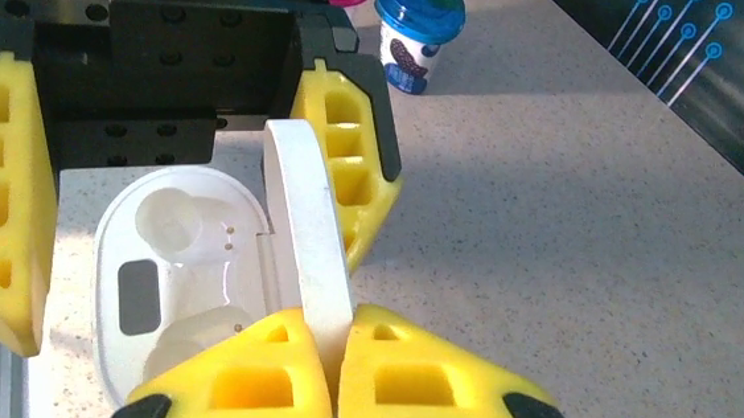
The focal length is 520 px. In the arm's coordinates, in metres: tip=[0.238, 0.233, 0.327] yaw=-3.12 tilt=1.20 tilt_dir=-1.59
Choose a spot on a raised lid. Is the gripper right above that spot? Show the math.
Raised lid: pixel (309, 213)
Spot straight below the gripper: (334, 337)
Gap right in the image ~ -0.006 m
Gap up in the image ~ 0.015 m
Image right, in the arm's axes = (cos(yaw), sin(yaw)) = (cos(-3.12), sin(-3.12)) = (-1.000, -0.022)
Image up, in the arm's axes = (-sin(yaw), cos(yaw)) = (0.022, -1.000)
Move = gap right * image right + gap up * image up = -0.006 * (-1.000, -0.022) + 0.015 * (0.022, -1.000) = (0.006, -0.015) m
New position = tip + move = (0.238, 0.233) + (0.006, -0.015) = (0.244, 0.218) m
Length of the move = sqrt(0.006**2 + (-0.015)**2) = 0.016 m
Lined up (within 0.02 m)? 0.016 < 0.02, so yes
